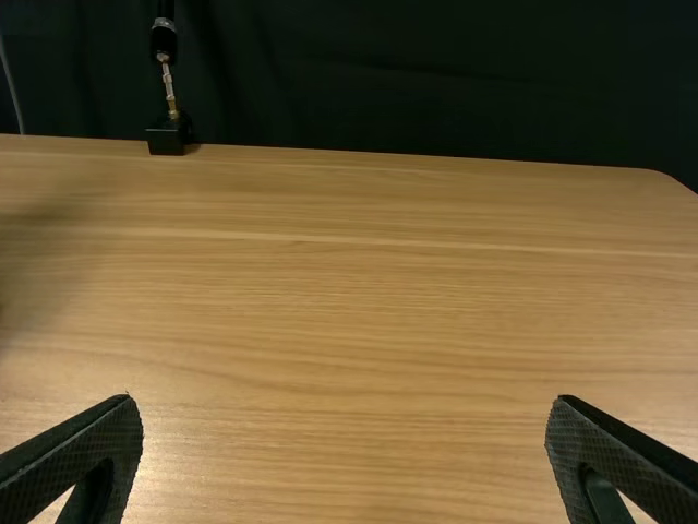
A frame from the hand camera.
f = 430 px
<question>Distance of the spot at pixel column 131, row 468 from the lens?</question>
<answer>~92 mm</answer>
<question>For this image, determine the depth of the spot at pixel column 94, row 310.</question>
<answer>~322 mm</answer>
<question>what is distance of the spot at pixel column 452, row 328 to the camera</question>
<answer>~327 mm</answer>
